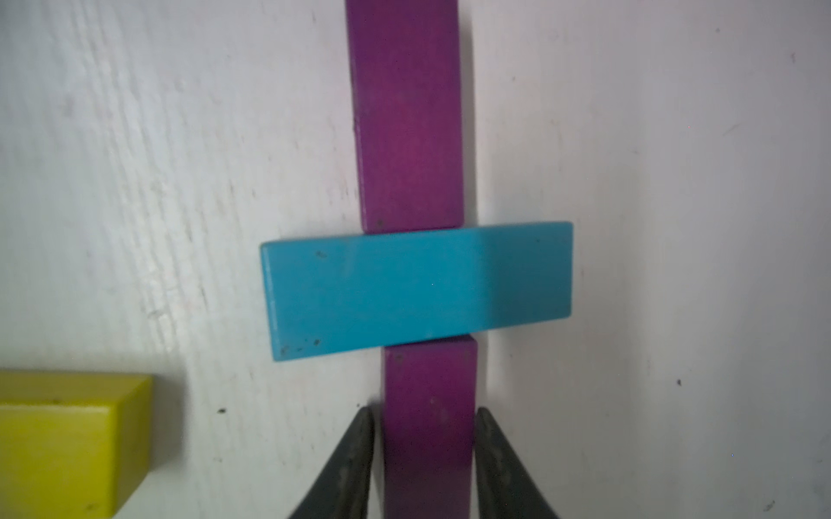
**Find the gripper displacement, left-right and up-down in the camera view, that aligns it with the purple block at (409, 113).
Options: 0 cm to the left / 9 cm down | 0 cm to the left / 9 cm up**
0 cm to the left / 9 cm up

**What's the depth to the purple block at (409, 113)?
Options: 17 cm | 35 cm | 8 cm**
8 cm

